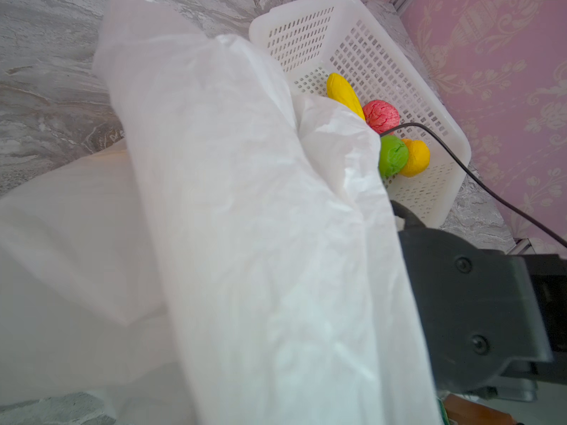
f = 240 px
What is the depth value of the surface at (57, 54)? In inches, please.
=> 11.4
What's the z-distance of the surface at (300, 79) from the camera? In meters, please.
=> 0.439
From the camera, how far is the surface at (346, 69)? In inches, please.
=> 18.5
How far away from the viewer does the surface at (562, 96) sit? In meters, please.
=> 0.516
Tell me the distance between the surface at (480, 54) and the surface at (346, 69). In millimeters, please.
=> 425
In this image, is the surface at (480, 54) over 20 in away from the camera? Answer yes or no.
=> Yes.
